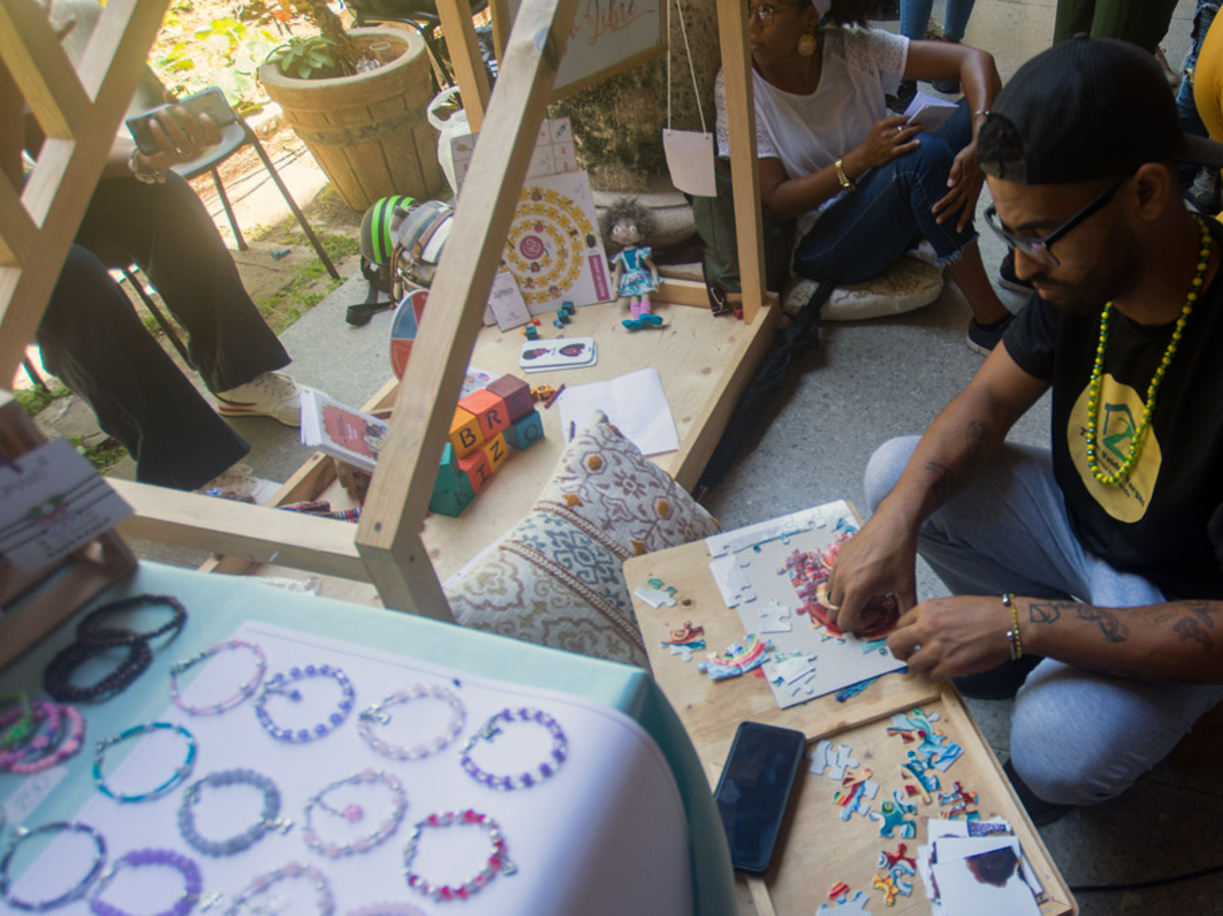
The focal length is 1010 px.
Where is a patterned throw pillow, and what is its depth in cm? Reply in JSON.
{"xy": [580, 550], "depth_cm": 133.2}
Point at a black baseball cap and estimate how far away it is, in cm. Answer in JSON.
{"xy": [1094, 117], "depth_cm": 102.7}
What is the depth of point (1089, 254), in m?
1.103
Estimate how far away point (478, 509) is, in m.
1.896
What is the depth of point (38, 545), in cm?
70.3
